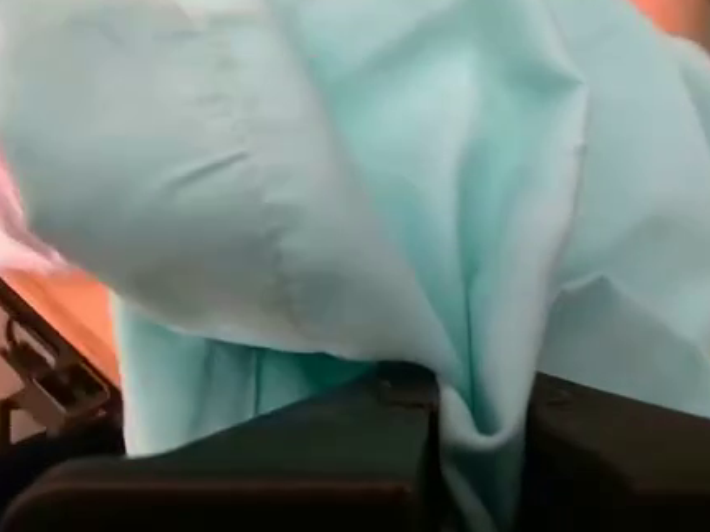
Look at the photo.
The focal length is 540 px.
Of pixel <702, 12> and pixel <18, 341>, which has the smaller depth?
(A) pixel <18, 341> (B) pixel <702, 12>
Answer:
(B)
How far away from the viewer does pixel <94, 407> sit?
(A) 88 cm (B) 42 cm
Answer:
(B)
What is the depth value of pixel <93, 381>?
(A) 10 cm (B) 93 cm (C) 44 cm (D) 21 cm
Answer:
(C)
